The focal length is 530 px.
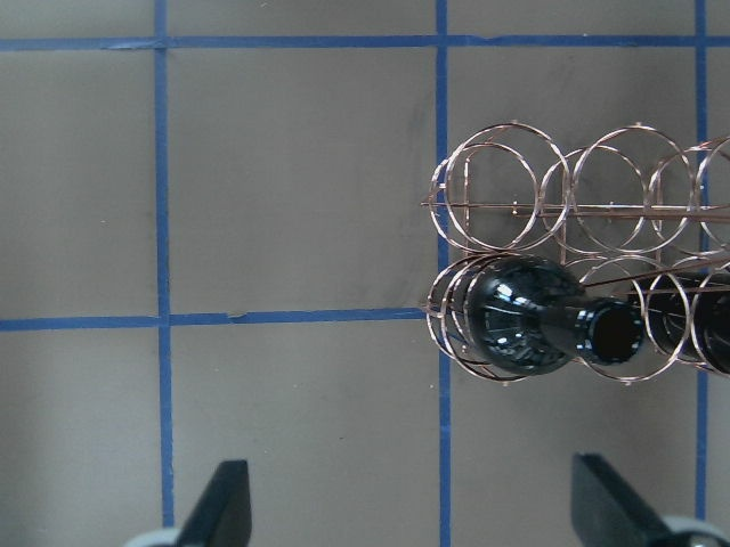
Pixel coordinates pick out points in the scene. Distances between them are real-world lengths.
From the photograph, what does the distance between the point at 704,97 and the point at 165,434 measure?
1.846 feet

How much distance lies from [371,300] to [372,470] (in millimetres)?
151

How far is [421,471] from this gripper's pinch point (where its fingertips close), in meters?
0.33

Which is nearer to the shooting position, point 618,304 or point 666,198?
point 618,304

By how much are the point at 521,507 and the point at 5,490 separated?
453 mm

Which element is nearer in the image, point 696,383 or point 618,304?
point 618,304

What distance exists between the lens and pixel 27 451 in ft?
1.48

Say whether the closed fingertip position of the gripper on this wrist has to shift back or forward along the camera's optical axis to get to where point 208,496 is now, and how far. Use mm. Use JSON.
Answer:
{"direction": "back", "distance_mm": 37}

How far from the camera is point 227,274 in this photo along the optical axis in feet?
1.49

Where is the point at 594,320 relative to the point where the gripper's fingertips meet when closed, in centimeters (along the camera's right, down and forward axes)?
(7.9, -3.9, 5.4)

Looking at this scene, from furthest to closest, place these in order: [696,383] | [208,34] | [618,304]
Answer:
1. [696,383]
2. [208,34]
3. [618,304]

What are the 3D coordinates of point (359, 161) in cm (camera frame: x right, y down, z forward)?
(-1.0, -9.5, 45.8)

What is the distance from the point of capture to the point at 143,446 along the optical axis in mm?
456

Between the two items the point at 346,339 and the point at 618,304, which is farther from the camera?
the point at 346,339

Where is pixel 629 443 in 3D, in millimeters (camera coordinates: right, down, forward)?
(233, 158, 476)

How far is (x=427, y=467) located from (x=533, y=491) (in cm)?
9.9

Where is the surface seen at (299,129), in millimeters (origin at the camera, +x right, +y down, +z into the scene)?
(-62, -121, 454)

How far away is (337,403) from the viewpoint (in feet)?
1.52

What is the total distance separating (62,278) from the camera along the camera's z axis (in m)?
0.45

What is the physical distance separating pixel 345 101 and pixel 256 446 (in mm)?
310

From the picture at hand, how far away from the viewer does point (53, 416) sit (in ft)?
1.48

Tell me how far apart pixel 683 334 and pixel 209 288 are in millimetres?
368

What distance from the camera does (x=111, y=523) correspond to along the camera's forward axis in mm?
457

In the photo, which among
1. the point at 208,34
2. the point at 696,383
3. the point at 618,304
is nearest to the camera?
the point at 618,304

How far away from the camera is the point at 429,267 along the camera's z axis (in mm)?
463

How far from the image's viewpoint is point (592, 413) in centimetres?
47.3

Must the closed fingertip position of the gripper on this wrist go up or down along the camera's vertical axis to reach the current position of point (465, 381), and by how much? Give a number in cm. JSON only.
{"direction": "down", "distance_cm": 3.9}
